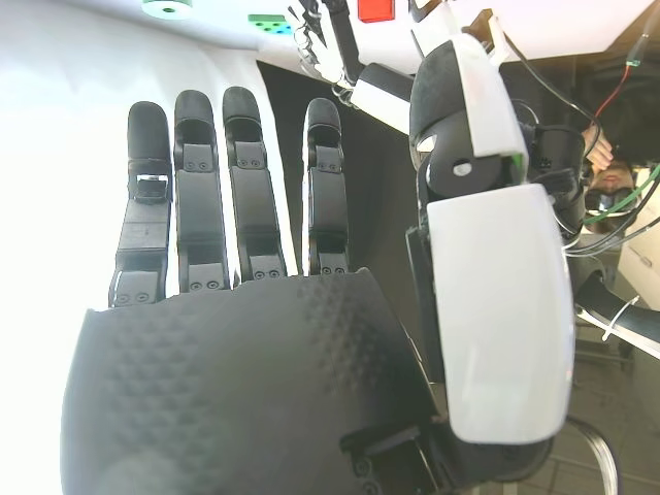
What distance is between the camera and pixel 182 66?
0.475 m

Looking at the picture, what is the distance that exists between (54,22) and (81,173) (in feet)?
0.613

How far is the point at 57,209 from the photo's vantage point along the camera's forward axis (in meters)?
0.361

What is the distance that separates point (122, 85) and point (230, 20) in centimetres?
17.8

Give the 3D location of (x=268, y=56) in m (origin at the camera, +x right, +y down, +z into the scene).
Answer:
(-0.120, -0.401, 0.617)

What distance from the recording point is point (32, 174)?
1.128 ft

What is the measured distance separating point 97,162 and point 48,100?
81 mm

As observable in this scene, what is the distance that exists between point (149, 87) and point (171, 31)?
125 mm

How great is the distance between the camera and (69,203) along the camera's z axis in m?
0.369

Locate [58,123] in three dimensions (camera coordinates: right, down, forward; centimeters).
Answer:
(-31.3, -16.3, 35.8)

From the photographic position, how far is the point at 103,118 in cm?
39.0

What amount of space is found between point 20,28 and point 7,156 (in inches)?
5.97

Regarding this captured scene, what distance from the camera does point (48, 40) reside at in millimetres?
358

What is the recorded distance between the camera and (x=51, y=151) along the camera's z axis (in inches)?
13.94

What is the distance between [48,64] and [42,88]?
1.25 inches

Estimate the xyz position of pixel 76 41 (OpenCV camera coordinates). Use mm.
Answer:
(-312, -274, 377)

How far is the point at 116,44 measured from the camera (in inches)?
16.10

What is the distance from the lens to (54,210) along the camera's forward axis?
35.9 centimetres
